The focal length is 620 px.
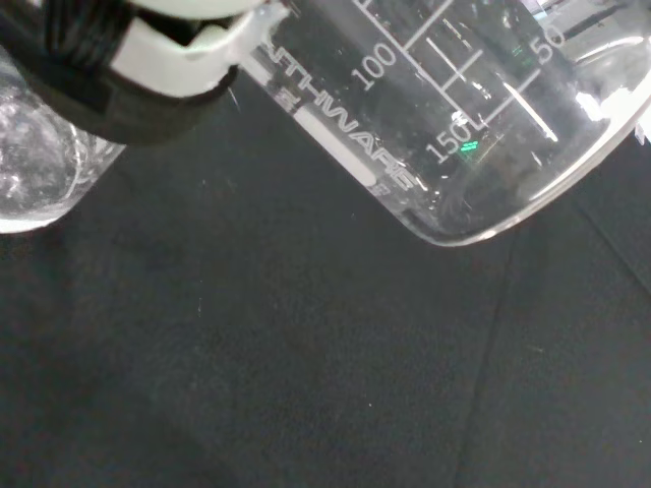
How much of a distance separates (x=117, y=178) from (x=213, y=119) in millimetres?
66

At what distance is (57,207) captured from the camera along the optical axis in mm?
221

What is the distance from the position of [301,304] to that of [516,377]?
165 mm

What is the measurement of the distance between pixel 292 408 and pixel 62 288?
10.3 centimetres

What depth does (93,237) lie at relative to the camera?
0.231m

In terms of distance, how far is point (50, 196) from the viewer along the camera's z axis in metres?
0.220

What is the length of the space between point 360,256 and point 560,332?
0.191 meters

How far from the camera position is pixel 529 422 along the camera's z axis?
36.8 centimetres

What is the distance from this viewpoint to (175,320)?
9.43 inches

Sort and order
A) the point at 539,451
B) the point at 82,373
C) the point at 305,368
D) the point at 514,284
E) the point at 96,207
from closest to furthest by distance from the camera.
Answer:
the point at 82,373
the point at 96,207
the point at 305,368
the point at 539,451
the point at 514,284

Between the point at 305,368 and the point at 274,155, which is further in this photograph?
the point at 274,155

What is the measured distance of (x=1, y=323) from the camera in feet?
0.650

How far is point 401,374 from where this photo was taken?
0.311m

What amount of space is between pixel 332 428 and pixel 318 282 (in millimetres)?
69

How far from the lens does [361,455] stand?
0.273 metres

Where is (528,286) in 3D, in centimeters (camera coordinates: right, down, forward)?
(13.9, 2.9, 43.3)

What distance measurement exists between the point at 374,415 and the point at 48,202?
167 millimetres

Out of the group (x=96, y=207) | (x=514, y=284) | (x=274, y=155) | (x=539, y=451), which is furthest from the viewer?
(x=514, y=284)

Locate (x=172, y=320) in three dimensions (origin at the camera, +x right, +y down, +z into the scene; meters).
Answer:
(-0.060, 0.029, 0.238)

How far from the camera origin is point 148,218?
9.85 inches

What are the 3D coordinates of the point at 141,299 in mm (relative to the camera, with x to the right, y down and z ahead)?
(-70, 20, 234)

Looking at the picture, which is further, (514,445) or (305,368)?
(514,445)

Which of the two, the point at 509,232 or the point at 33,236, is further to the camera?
the point at 509,232
